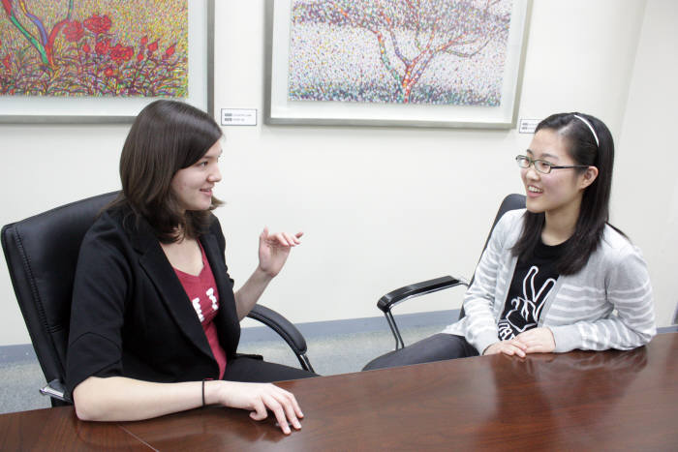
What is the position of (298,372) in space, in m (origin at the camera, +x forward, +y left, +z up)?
(1.54, 0.12, -0.43)

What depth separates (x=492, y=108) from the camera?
9.40ft

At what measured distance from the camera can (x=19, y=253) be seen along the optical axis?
115 centimetres

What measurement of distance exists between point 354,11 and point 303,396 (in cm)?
195

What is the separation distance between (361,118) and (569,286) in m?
1.45

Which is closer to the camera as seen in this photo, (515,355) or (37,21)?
(515,355)

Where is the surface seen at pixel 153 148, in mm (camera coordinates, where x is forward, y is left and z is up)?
(1245, 445, 186)

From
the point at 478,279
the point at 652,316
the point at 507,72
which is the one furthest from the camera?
the point at 507,72

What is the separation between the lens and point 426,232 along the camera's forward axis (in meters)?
3.00

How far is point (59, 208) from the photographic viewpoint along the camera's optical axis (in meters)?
1.26

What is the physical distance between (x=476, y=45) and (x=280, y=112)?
43.1 inches

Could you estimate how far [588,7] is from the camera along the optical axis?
2.86m

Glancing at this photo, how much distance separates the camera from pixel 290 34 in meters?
2.42

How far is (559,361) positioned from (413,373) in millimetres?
412

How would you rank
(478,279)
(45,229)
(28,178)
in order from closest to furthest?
(45,229) < (478,279) < (28,178)

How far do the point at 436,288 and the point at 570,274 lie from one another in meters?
0.55

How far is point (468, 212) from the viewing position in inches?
120

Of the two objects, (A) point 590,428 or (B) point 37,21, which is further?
(B) point 37,21

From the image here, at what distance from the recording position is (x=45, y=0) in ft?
6.74

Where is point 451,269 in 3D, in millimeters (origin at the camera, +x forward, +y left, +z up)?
(3123, -678, -262)

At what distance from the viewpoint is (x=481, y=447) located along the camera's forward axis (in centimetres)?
98

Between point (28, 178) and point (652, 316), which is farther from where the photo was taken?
point (28, 178)

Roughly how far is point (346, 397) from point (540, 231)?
89 centimetres
